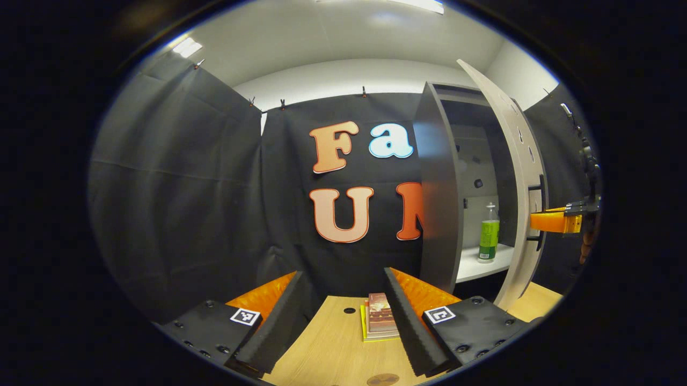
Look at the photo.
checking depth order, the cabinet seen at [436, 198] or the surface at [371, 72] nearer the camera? cabinet seen at [436, 198]
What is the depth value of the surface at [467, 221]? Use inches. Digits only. 21.6
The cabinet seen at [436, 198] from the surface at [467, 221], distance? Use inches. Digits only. 9.5
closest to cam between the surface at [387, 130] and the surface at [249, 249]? surface at [249, 249]
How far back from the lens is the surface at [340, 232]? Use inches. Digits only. 30.7
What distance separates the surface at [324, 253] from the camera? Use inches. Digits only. 32.0
